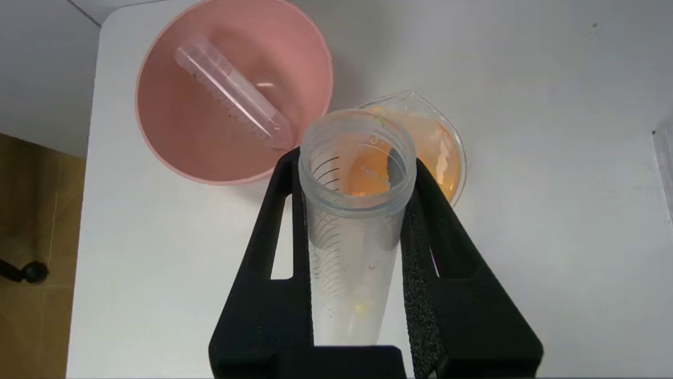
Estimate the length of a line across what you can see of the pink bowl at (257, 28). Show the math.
Physical span ≈ 15.1 cm
Edge pixels: (159, 158), (304, 13)
Span in pixels = √((304 - 159)² + (158 - 13)²) = 205 px
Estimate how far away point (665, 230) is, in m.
0.282
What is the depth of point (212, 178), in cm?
27.9
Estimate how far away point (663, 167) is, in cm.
28.9
